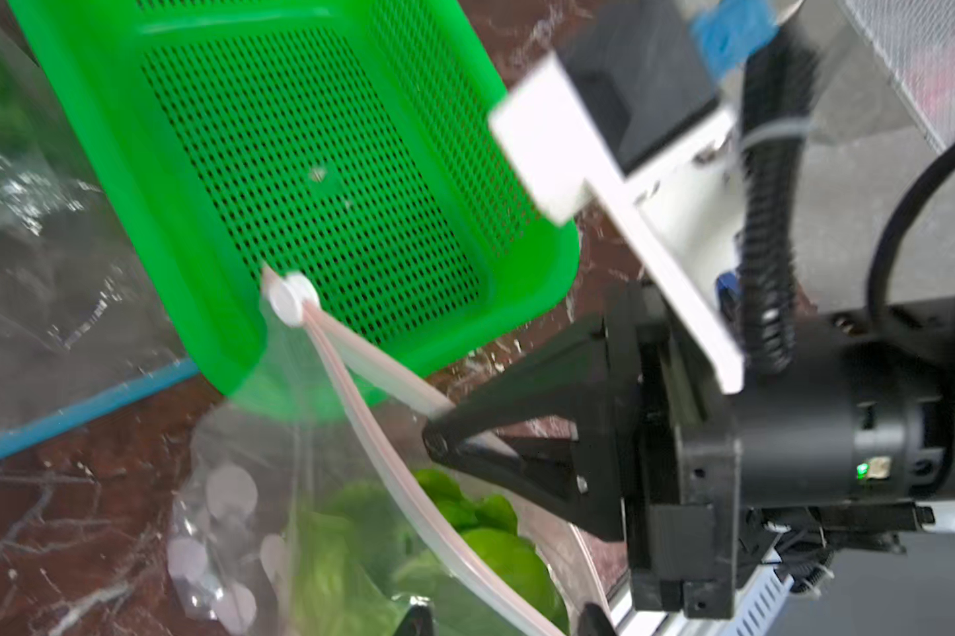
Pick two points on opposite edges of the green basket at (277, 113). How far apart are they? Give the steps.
True size ≈ 27.3 cm
Edge pixels: (124, 225), (478, 42)
Size in the image = sqrt((478 - 124)^2 + (225 - 42)^2) = 399 px
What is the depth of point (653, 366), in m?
0.142
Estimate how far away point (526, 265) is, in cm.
37.1
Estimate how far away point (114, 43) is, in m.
0.329
